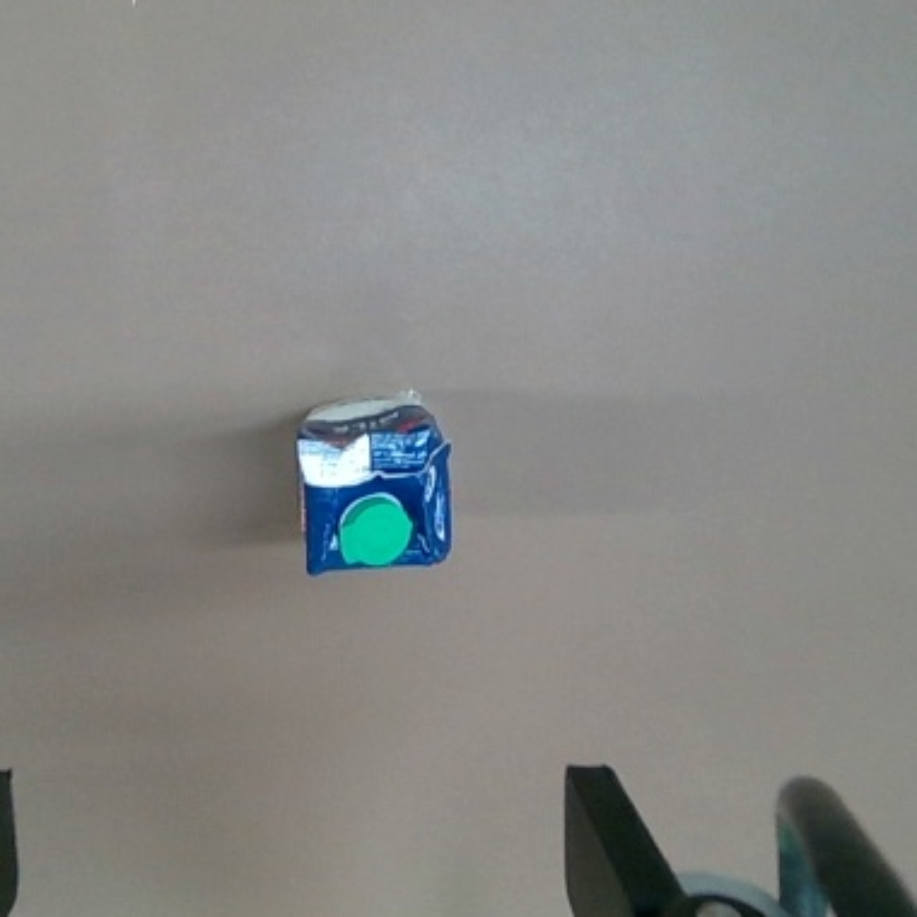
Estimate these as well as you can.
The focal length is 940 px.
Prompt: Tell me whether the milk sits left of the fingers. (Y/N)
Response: N

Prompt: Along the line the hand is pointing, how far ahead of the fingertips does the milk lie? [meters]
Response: 0.264 metres forward.

